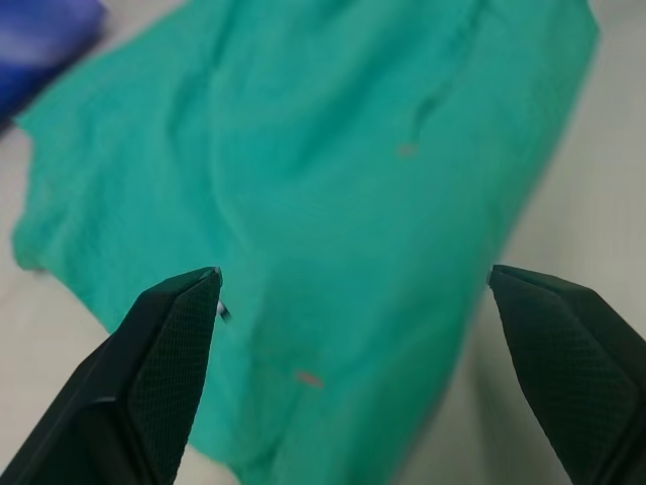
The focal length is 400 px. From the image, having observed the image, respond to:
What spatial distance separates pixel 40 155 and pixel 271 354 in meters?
0.315

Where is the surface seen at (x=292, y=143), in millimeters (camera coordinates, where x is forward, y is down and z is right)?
(194, -50, -16)

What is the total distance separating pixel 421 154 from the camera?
15.4 cm

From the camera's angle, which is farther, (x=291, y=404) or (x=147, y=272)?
(x=147, y=272)

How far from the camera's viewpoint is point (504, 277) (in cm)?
9.6

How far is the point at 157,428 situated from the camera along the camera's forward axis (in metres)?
0.066

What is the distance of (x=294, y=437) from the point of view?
0.391ft

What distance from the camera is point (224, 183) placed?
0.667ft

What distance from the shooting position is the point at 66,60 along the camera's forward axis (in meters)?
0.436

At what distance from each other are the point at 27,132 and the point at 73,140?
86 millimetres

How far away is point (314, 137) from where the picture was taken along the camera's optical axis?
190 mm

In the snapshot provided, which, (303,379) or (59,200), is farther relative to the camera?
(59,200)

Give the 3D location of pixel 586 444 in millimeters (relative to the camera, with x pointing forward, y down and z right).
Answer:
(67, 34, 45)

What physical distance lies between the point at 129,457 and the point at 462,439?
0.264 feet

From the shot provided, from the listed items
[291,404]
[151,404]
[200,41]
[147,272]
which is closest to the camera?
[151,404]

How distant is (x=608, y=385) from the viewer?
0.062m

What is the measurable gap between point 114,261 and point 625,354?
0.216 m
